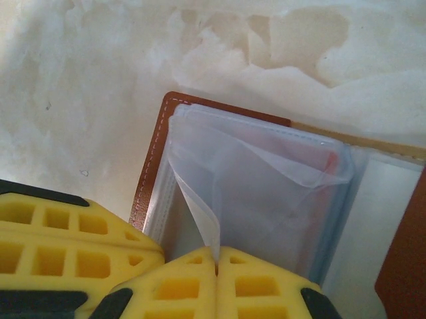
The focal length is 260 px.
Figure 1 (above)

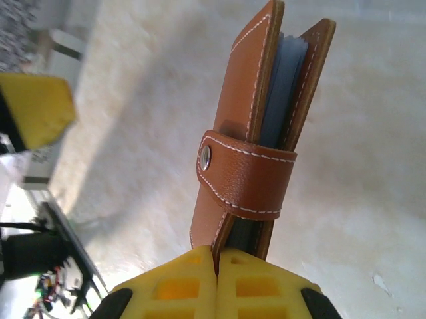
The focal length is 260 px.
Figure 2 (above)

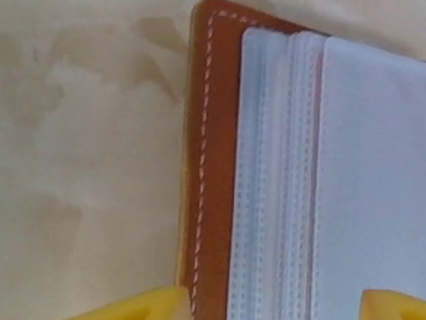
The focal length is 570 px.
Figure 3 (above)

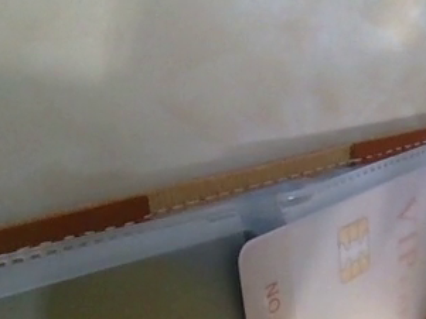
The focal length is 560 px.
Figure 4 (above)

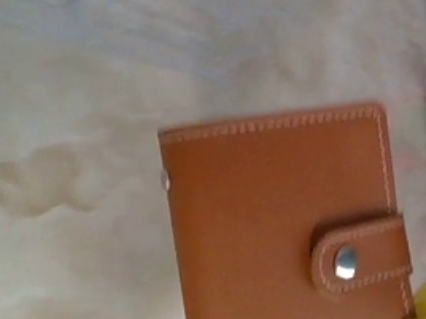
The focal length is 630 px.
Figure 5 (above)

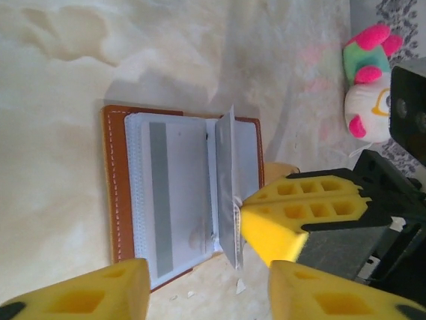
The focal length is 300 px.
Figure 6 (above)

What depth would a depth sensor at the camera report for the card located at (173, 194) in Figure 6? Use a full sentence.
From the lens, the card located at (173, 194) in Figure 6 is about 171 millimeters away.
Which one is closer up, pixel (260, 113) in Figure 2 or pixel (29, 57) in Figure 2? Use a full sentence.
Comparing pixel (260, 113) in Figure 2 with pixel (29, 57) in Figure 2, the nearer to the camera is pixel (260, 113) in Figure 2.
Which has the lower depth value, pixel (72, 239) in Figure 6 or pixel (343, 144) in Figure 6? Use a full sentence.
Of pixel (72, 239) in Figure 6 and pixel (343, 144) in Figure 6, nearest the camera position is pixel (72, 239) in Figure 6.
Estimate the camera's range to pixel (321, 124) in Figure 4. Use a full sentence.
Seen from the camera, pixel (321, 124) in Figure 4 lies at a depth of 108 millimeters.
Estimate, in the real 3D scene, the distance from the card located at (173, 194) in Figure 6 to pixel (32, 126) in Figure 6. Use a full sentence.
A straight line from the card located at (173, 194) in Figure 6 to pixel (32, 126) in Figure 6 would be 80 millimeters long.
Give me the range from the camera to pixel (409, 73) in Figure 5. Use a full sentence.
The distance between the lens and pixel (409, 73) in Figure 5 is 629 millimeters.
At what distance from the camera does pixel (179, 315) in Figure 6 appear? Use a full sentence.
The distance between the lens and pixel (179, 315) in Figure 6 is 186 millimeters.
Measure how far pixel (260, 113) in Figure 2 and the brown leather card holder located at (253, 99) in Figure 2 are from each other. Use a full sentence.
The segment joining pixel (260, 113) in Figure 2 and the brown leather card holder located at (253, 99) in Figure 2 has a length of 4 millimeters.
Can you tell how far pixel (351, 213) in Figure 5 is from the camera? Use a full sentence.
The distance between the lens and pixel (351, 213) in Figure 5 is 207 millimeters.
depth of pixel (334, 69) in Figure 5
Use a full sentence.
The camera is separated from pixel (334, 69) in Figure 5 by 482 millimeters.
